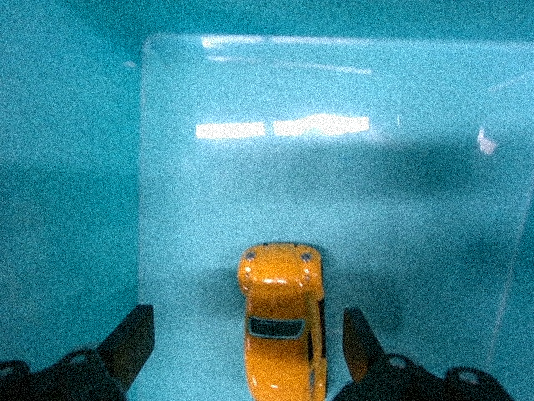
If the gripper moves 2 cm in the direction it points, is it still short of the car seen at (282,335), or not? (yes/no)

no

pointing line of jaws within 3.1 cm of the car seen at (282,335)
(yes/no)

yes

